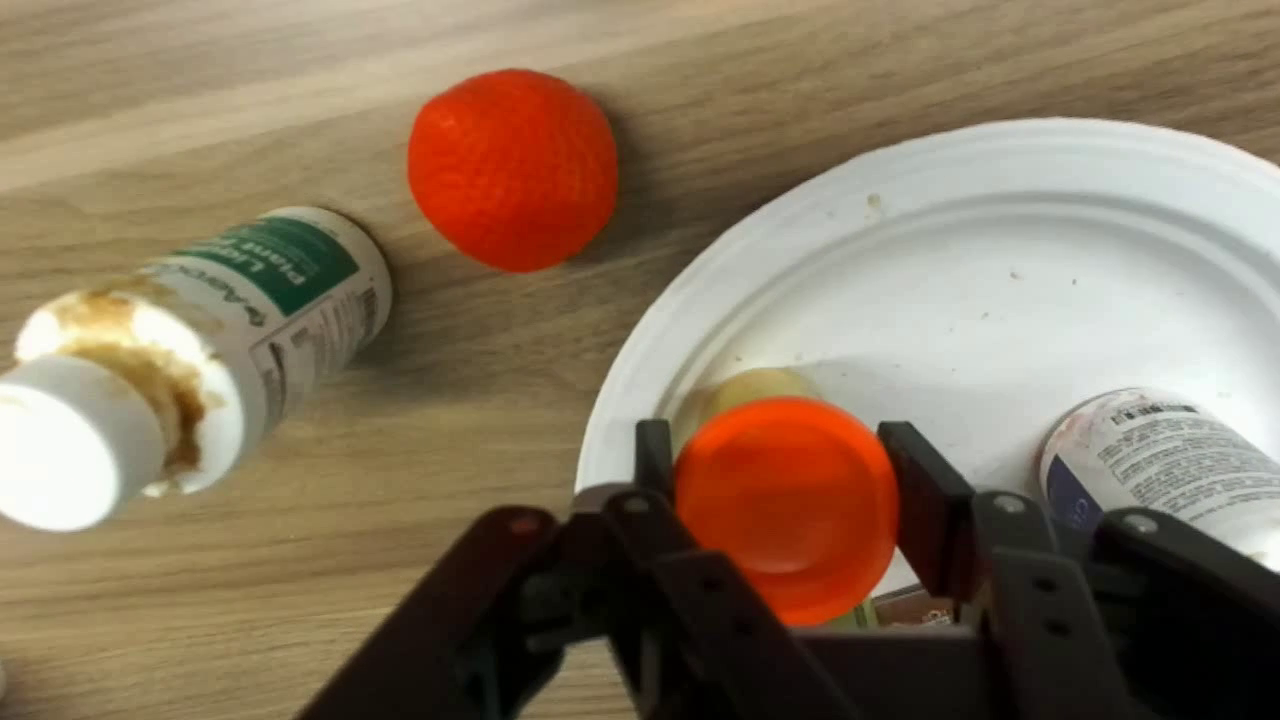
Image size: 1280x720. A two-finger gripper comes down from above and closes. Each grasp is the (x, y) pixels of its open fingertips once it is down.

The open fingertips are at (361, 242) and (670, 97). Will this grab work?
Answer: No

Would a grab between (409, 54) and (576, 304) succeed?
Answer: Yes

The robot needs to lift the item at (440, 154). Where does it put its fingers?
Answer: [[442, 40], [611, 275]]

